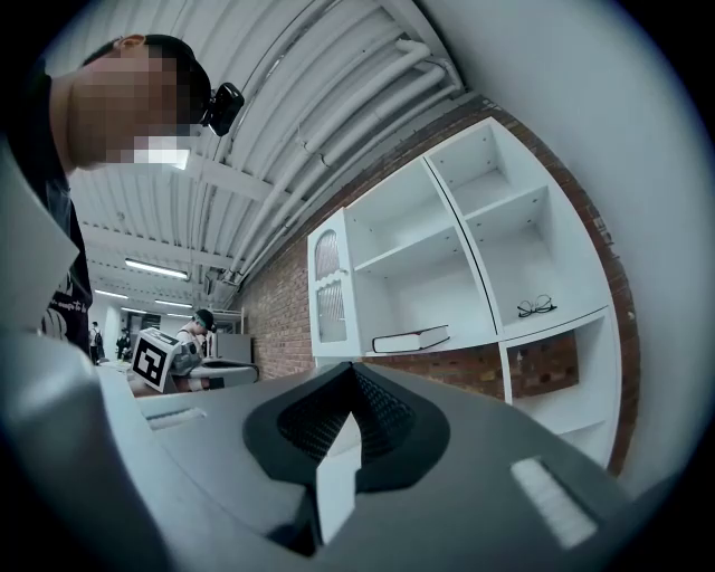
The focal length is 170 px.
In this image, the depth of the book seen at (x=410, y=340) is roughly 0.41 m.
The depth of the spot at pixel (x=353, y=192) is 1.22 m.
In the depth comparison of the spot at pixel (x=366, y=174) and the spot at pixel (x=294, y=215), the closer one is the spot at pixel (x=366, y=174).
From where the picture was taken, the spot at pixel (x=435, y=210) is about 0.69 m away.
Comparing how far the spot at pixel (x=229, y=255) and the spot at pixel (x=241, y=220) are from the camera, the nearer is the spot at pixel (x=241, y=220).
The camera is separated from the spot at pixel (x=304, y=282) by 1.48 m.
